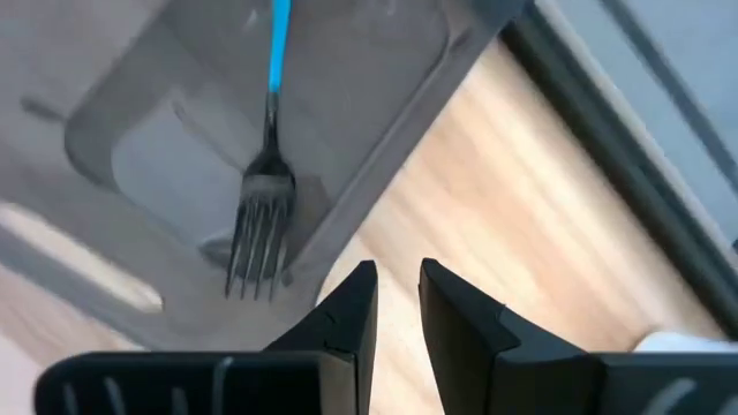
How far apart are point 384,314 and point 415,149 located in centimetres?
8.7

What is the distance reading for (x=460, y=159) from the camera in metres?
0.202

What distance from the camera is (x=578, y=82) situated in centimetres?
19.7

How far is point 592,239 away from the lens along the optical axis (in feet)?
0.711

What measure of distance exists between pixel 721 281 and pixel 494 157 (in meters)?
0.156

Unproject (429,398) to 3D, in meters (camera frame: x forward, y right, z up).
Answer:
(0.198, 0.033, -0.100)

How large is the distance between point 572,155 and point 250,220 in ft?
0.596

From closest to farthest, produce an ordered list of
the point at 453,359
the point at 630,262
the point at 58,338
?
the point at 453,359 → the point at 58,338 → the point at 630,262

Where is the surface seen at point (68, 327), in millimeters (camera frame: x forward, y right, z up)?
(167, -134, -53)

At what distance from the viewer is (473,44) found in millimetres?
201

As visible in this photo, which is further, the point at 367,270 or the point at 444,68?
the point at 444,68

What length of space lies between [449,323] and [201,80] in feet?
0.525

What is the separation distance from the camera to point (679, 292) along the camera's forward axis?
0.228 meters

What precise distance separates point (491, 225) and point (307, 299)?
10.6 centimetres

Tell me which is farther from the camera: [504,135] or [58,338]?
[504,135]

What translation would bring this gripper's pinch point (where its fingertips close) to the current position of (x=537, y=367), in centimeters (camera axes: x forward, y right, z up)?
(-5.7, 1.3, -0.3)

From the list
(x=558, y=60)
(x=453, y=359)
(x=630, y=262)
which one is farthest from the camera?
(x=630, y=262)

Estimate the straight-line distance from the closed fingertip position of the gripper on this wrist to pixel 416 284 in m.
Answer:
0.092

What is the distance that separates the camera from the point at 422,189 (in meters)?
0.198

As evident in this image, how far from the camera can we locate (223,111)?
0.178 metres

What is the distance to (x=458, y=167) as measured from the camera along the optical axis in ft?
0.661

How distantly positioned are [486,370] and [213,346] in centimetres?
15.1

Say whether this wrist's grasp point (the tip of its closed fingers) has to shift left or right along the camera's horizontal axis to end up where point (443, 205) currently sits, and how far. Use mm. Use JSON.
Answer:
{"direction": "right", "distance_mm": 30}

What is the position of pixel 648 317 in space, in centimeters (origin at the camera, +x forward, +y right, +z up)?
(22.3, 17.0, -6.5)

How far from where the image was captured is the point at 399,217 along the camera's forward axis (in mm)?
195

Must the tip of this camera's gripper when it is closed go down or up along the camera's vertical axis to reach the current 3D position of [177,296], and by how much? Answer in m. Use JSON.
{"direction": "down", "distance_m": 0.022}

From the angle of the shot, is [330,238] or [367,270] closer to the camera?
[367,270]
